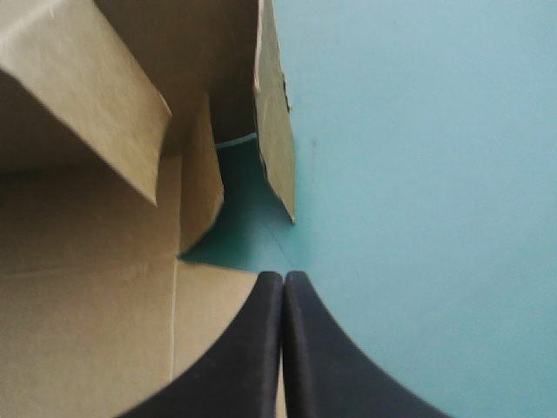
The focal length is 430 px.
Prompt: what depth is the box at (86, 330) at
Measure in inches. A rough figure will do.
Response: Its depth is about 13 inches.

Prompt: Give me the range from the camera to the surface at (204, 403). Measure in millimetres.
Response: Approximately 62 millimetres.

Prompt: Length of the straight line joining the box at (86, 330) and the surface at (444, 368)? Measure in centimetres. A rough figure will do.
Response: It's about 26 centimetres.

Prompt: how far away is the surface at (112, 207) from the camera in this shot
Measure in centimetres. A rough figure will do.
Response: 37 centimetres from the camera.

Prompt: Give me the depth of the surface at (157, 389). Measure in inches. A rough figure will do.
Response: 12 inches or so.

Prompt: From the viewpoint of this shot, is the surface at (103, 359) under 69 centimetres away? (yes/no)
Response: Yes.

